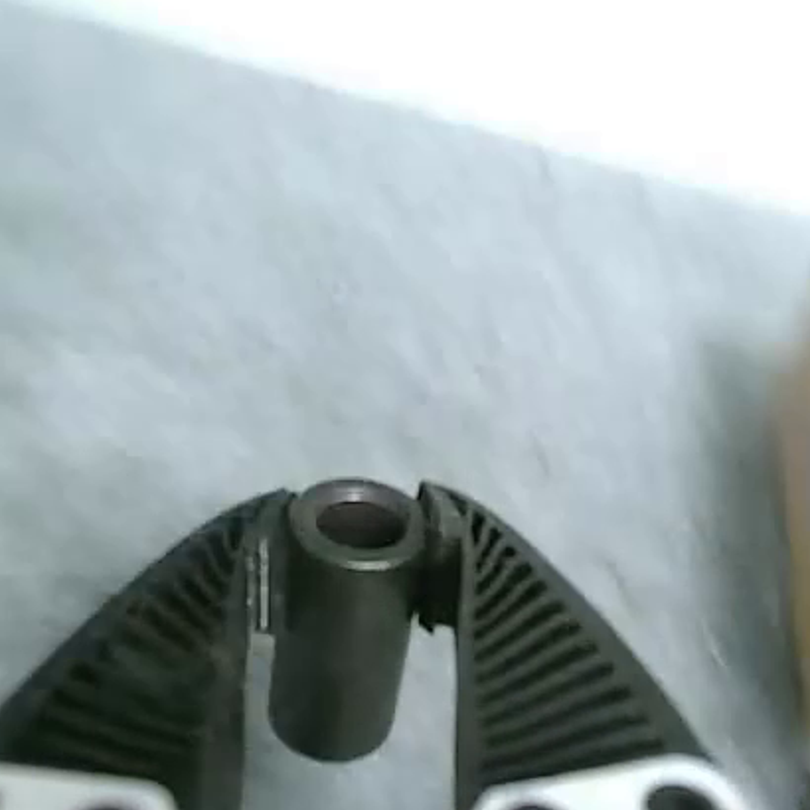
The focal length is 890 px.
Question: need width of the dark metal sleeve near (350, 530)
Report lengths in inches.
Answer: 0.6 in

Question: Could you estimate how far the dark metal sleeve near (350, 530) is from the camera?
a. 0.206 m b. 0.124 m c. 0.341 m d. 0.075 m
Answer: b

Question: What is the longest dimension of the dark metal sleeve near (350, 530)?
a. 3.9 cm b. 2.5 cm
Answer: a

